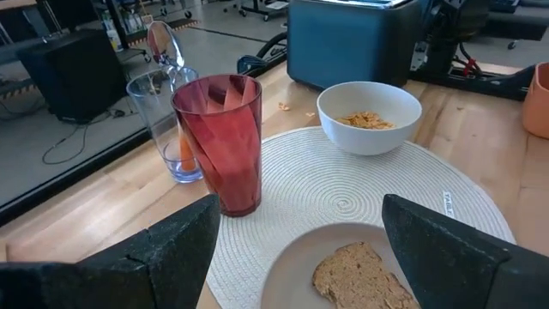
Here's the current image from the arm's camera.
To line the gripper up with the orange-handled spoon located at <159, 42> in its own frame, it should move 15.1 centimetres to the left and 7.1 centimetres up.
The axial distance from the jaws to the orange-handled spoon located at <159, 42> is 25.8 centimetres.
